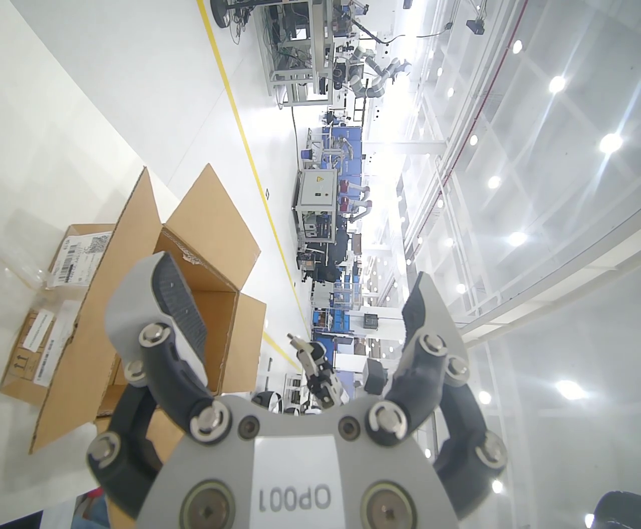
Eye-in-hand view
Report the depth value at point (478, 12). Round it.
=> 2.4 m.
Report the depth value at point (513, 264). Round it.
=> 3.9 m.
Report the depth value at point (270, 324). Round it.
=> 3.6 m.
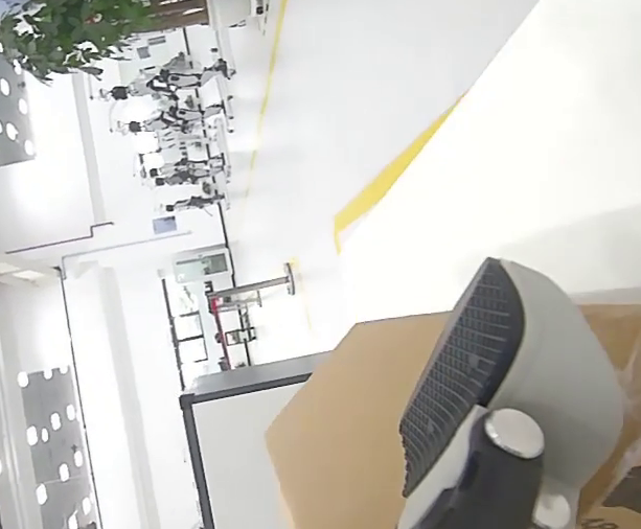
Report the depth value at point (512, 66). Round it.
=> 0.3 m.
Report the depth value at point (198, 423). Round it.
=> 0.9 m.
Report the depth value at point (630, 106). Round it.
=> 0.2 m.
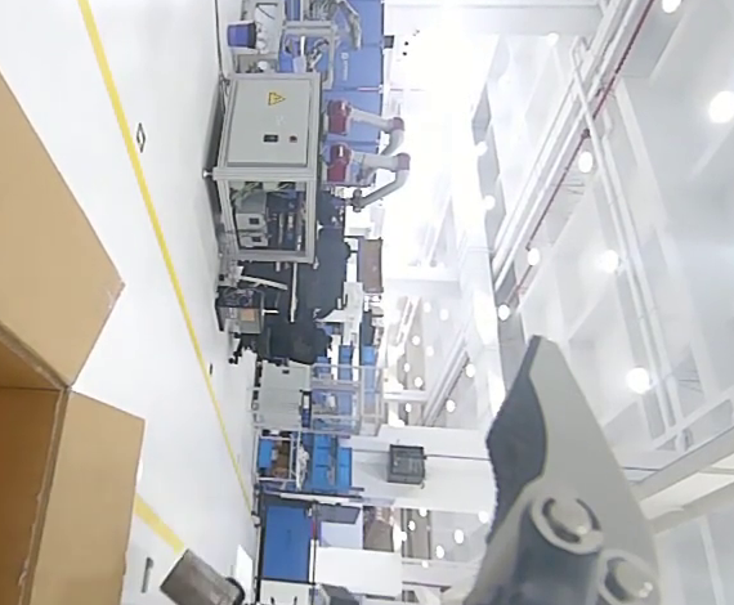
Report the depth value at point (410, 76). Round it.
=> 7.1 m.
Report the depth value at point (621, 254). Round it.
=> 5.9 m.
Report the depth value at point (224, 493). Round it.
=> 5.6 m.
